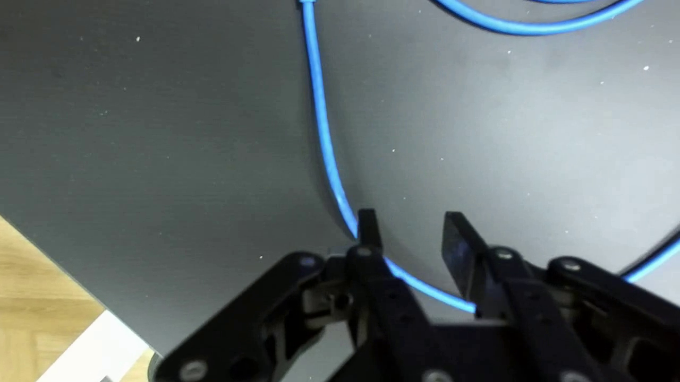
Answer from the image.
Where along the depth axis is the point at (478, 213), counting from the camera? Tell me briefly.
Approximately 9.6 inches.

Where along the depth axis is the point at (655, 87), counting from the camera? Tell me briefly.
Approximately 9.0 inches.

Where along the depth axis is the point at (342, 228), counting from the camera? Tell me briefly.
Approximately 9.5 inches.

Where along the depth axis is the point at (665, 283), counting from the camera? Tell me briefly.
Approximately 10.4 inches.

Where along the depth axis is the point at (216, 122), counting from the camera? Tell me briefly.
Approximately 8.7 inches.

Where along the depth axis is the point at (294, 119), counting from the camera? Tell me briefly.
Approximately 8.7 inches.

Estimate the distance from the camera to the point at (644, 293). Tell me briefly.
4.2 inches, roughly.

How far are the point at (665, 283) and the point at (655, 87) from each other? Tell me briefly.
Close to 5.2 inches.

